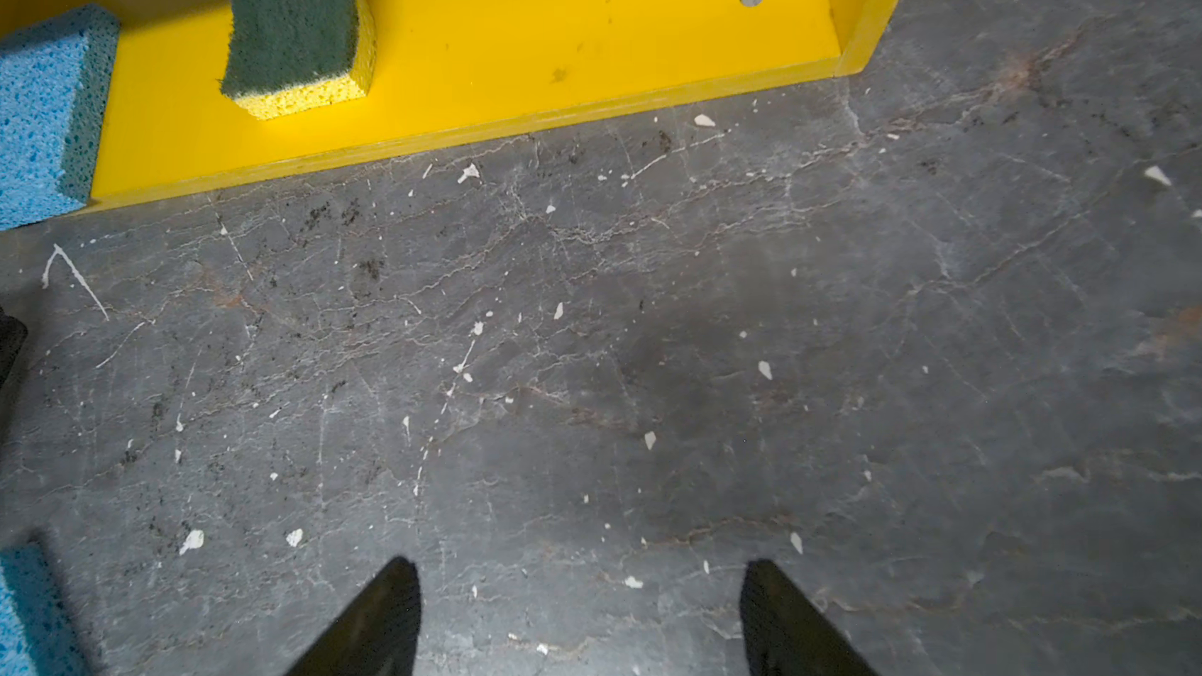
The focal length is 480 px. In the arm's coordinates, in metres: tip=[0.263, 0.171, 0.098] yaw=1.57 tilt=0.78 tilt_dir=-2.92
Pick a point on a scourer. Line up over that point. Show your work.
Scourer: at (301, 47)
Going straight down, the gripper lands at: (626, 521)
Offset right in the image ~ -0.142 m
Offset up in the image ~ 0.197 m
Image right, in the arm's axes = (cos(yaw), sin(yaw)) = (cos(1.57), sin(1.57)) = (0.001, 1.000)
Image up, in the arm's axes = (-sin(yaw), cos(yaw)) = (-1.000, 0.001)
Move = offset right * image right + offset up * image up = -0.142 * (0.001, 1.000) + 0.197 * (-1.000, 0.001) = (-0.197, -0.142) m
Target = tip + move = (0.263, 0.171) + (-0.197, -0.142) = (0.066, 0.029) m
Distance to move = sqrt((-0.197)**2 + (-0.142)**2) = 0.243 m
Lined up already (within 0.02 m)? 0.243 >= 0.02, so no
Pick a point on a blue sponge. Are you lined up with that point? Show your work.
Blue sponge: at (26, 172)
Going straight down, the gripper lands at: (626, 521)
Offset right in the image ~ -0.316 m
Offset up in the image ~ 0.164 m
Image right, in the arm's axes = (cos(yaw), sin(yaw)) = (cos(1.57), sin(1.57)) = (0.001, 1.000)
Image up, in the arm's axes = (-sin(yaw), cos(yaw)) = (-1.000, 0.001)
Move = offset right * image right + offset up * image up = -0.316 * (0.001, 1.000) + 0.164 * (-1.000, 0.001) = (-0.164, -0.316) m
Target = tip + move = (0.263, 0.171) + (-0.164, -0.316) = (0.099, -0.145) m
Distance to move = sqrt((-0.164)**2 + (-0.316)**2) = 0.356 m
Lined up (within 0.02 m)? 0.356 >= 0.02, so no
